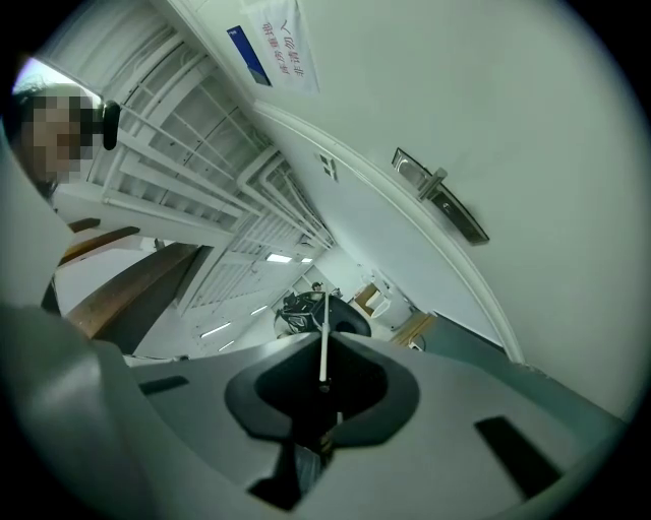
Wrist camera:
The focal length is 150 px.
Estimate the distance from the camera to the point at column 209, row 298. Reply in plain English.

Its depth is about 2.60 meters.

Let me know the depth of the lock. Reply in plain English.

I'd estimate 0.33 meters.

